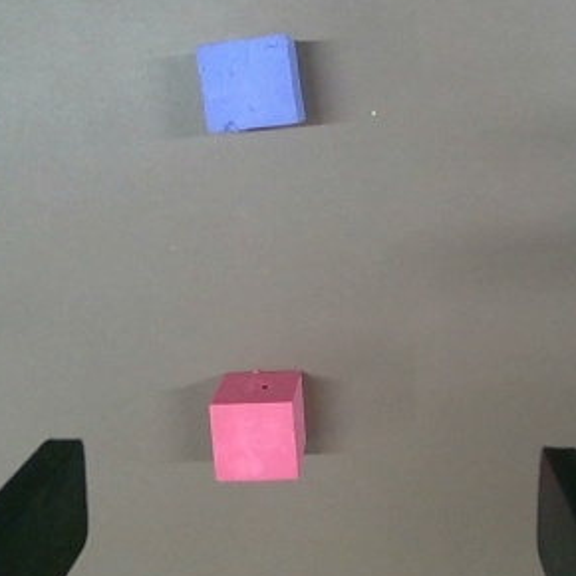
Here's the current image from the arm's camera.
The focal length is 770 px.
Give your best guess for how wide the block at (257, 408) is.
0.066 m
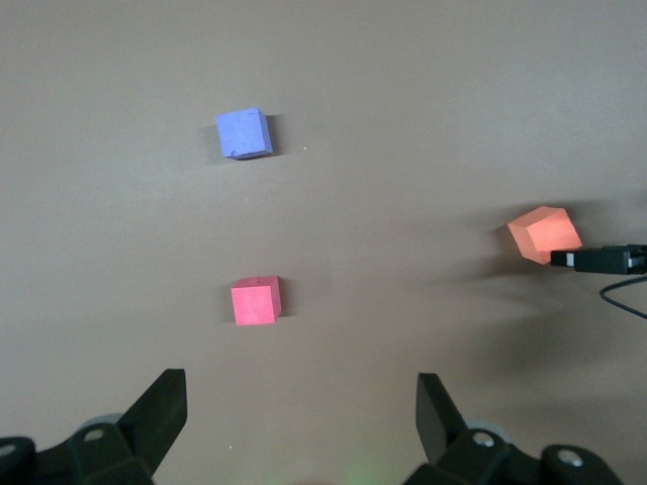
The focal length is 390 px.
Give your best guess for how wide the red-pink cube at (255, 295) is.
0.070 m
